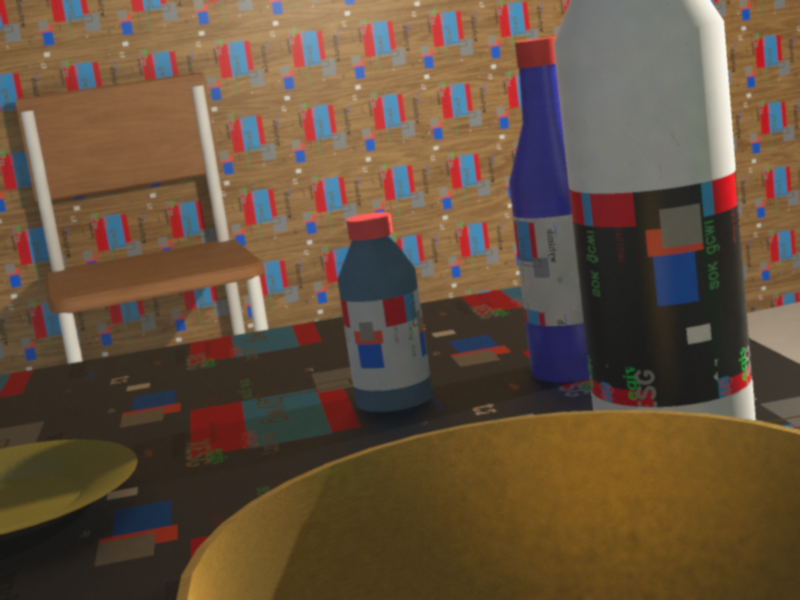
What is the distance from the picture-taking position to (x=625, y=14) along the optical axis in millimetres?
623

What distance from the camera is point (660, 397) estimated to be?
0.66 metres

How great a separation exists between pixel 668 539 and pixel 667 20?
0.29 meters

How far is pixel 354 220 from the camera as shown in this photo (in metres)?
0.85

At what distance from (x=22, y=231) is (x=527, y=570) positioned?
2.60m

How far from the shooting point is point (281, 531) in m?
0.40

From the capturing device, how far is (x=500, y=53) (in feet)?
10.21

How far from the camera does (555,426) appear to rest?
1.433ft

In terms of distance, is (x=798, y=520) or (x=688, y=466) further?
(x=688, y=466)

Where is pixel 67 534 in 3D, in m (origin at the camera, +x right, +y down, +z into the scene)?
(-0.188, 0.133, 0.711)

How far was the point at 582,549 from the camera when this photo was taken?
0.45 m

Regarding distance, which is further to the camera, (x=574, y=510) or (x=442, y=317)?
(x=442, y=317)

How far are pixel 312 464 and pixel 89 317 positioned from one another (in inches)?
89.61

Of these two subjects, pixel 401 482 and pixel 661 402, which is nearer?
pixel 401 482

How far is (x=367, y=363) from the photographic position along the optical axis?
85.0cm

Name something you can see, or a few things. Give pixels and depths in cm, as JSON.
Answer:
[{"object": "bottle", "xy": [382, 319], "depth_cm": 84.0}]

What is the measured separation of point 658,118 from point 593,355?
0.448ft

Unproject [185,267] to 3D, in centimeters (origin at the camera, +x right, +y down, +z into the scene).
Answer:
(-45.2, -6.8, 264.6)
